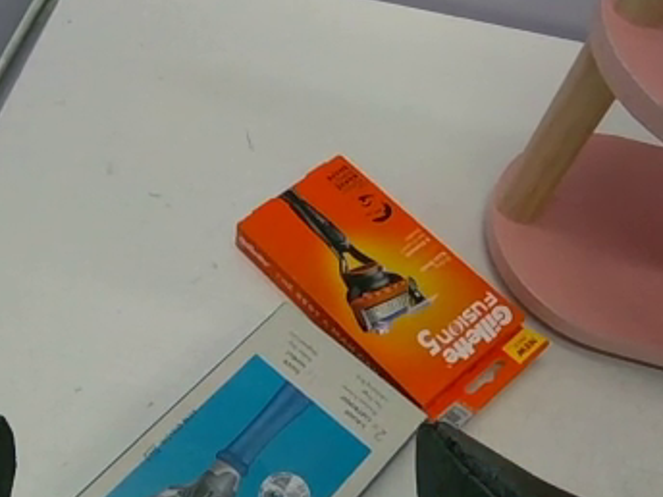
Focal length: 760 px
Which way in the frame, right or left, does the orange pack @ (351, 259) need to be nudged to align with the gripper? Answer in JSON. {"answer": "left"}
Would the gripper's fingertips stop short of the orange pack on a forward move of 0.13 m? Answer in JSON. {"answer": true}
